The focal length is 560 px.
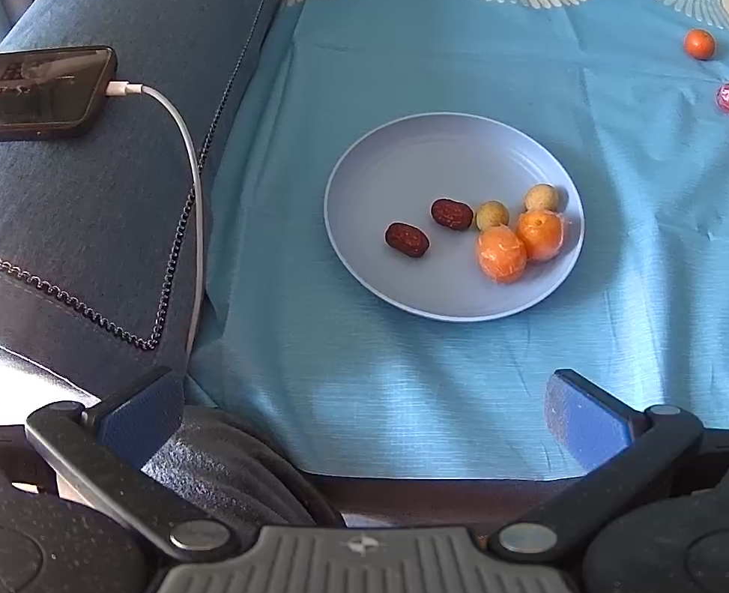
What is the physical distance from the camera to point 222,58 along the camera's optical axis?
0.449 metres

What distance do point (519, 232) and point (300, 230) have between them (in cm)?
16.3

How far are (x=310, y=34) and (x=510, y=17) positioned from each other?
23.0 cm

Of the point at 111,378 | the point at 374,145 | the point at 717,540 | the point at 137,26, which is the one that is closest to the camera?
the point at 717,540

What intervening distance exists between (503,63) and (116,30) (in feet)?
1.237

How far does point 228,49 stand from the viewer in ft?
1.519

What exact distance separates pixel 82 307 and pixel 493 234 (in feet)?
0.895

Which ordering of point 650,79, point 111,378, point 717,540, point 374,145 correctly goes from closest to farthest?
point 717,540 < point 111,378 < point 374,145 < point 650,79

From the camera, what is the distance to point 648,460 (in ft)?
0.254

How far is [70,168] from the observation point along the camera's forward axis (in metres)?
0.290

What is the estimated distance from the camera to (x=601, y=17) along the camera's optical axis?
55.9 centimetres

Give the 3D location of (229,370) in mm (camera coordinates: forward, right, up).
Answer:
(367, -90, -51)

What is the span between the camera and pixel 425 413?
1.180ft

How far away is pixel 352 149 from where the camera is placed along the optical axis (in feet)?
1.436

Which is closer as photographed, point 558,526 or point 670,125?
point 558,526

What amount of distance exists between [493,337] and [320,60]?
330 millimetres

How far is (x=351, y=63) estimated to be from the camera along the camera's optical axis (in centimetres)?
52.5

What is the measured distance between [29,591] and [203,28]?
1.504ft

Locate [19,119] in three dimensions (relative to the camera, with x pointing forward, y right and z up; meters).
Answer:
(0.282, -0.212, 0.103)

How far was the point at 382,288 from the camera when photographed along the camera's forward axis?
1.268 feet

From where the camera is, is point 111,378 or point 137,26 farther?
point 137,26

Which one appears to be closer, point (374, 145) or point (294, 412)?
point (294, 412)

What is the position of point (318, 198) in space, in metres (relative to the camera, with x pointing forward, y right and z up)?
(0.435, -0.037, 0.077)
